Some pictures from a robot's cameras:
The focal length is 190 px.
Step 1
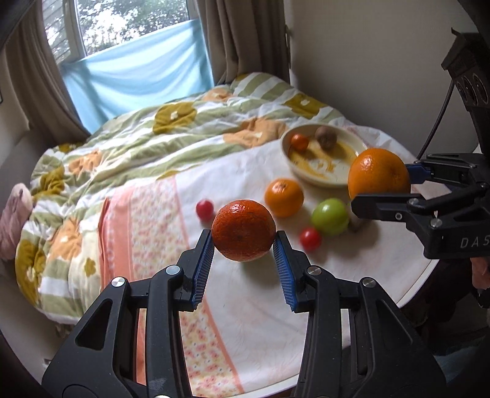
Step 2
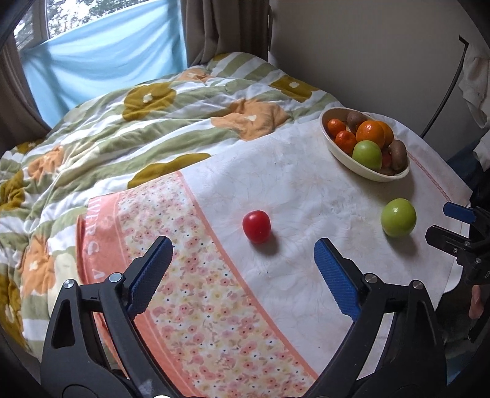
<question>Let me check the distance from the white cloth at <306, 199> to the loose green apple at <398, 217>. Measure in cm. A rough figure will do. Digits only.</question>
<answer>13</answer>
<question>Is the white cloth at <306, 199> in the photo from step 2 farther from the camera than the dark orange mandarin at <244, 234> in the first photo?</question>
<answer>yep</answer>
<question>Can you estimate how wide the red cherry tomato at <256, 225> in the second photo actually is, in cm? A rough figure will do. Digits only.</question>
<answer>3</answer>
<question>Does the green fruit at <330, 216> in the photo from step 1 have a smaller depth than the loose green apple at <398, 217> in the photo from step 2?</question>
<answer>nope</answer>
